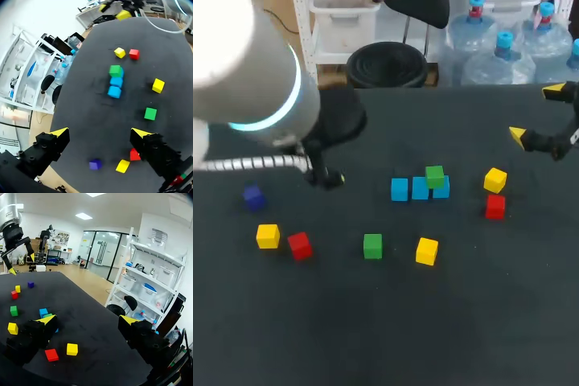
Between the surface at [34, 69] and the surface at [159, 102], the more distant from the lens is the surface at [34, 69].
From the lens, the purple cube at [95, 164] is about 8.6 inches away.
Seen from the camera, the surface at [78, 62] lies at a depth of 18.3 inches.
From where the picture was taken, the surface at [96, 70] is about 14.7 inches away.
